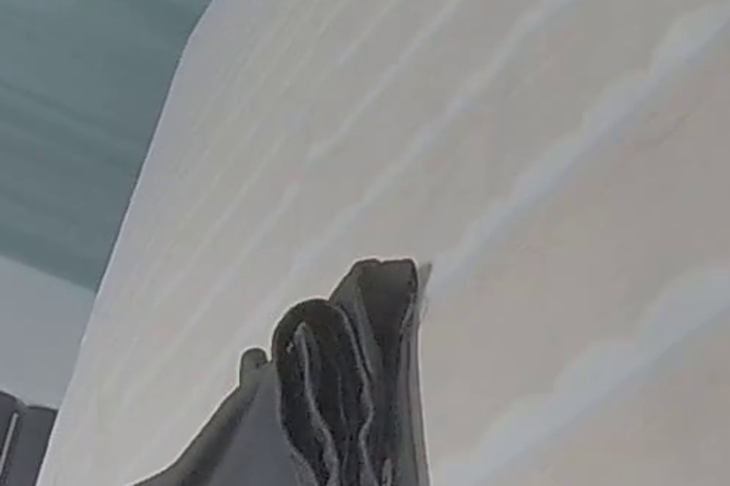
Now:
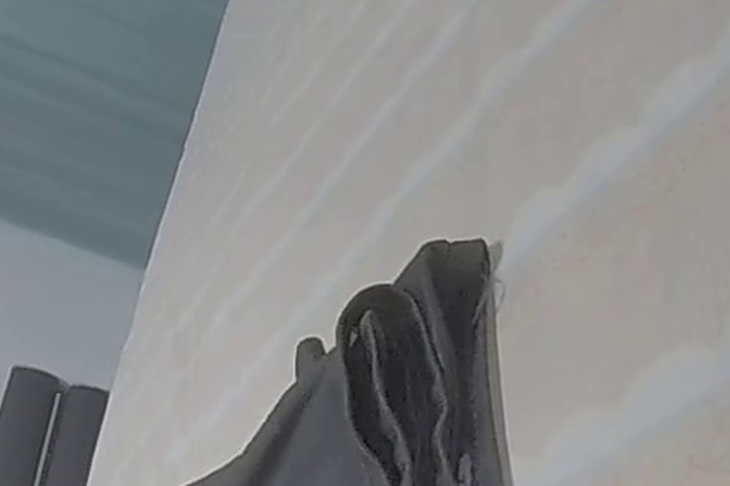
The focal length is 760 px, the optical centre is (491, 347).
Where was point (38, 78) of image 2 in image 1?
[3, 107]
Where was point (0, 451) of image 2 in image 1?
out of view
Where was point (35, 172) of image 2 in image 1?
out of view
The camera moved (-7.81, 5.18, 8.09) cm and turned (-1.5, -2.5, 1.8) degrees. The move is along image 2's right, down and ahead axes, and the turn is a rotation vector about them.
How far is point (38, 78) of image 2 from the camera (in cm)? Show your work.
Same point in image 1: (3, 107)
Lens distortion: too large to triangulate
Depth by eye ≈ 182.5 cm
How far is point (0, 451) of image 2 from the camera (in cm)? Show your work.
Same point in image 1: out of view, so can't triangulate
Depth by eye ≈ 192.9 cm
